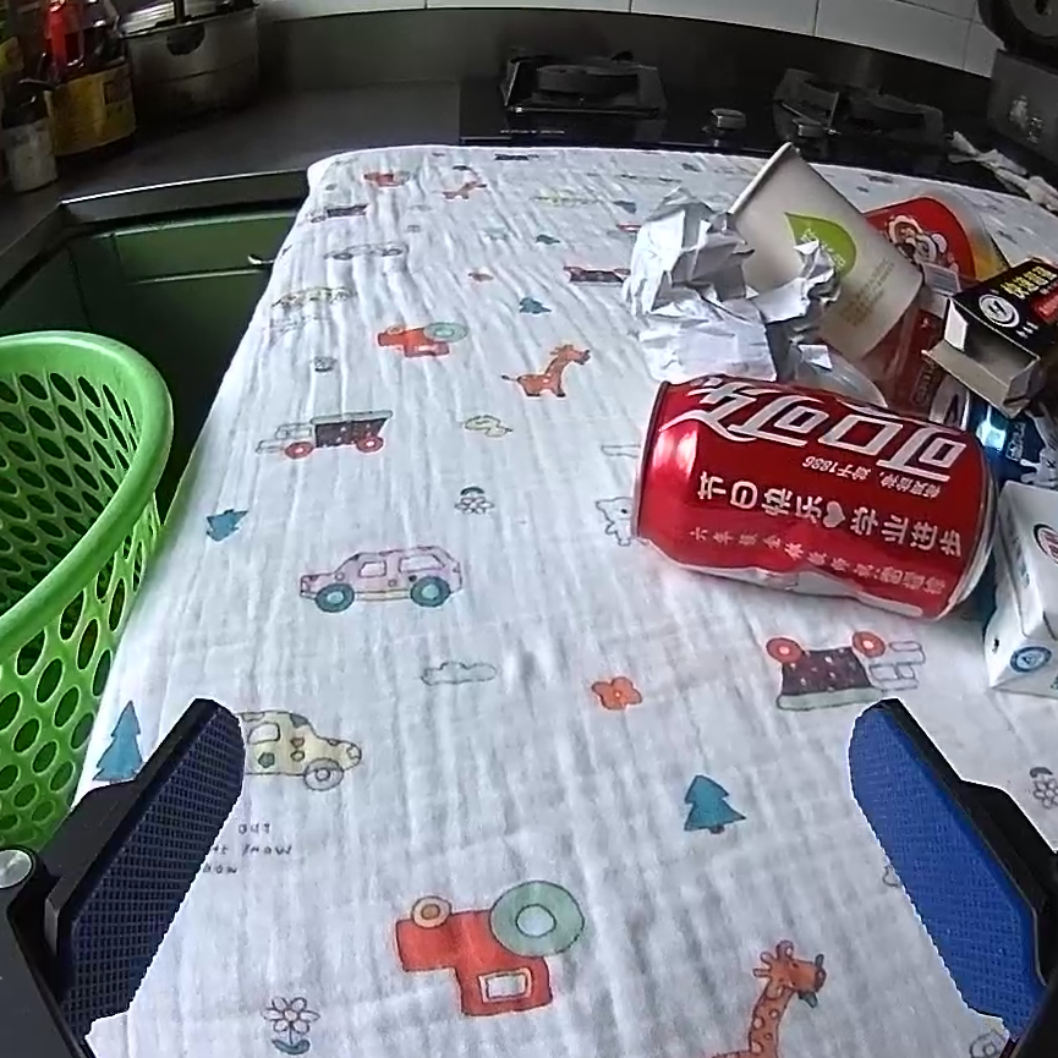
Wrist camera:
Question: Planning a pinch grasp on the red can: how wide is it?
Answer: around 0.062 m

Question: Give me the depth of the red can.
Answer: around 0.210 m

